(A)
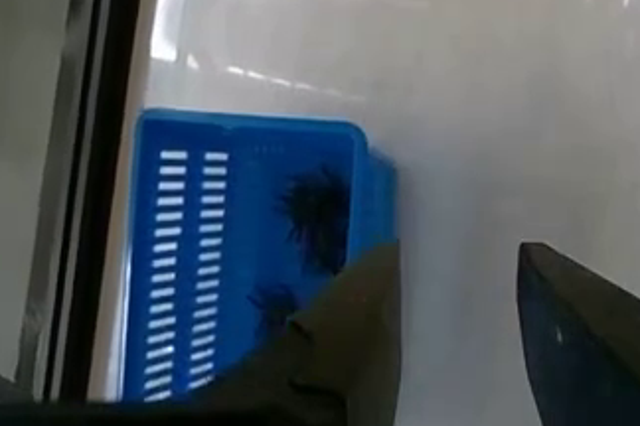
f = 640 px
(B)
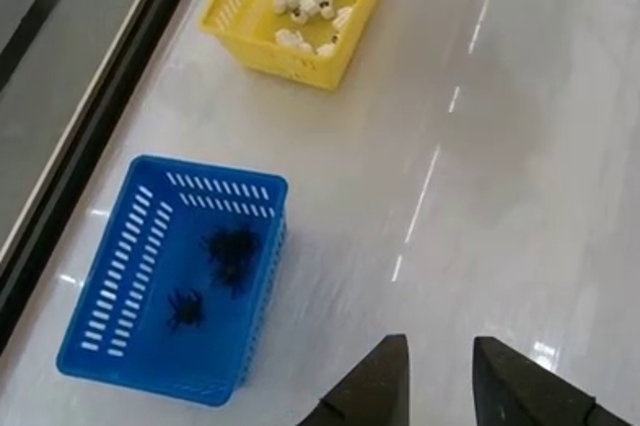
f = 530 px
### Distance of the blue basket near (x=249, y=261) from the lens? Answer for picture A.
12.4 inches.

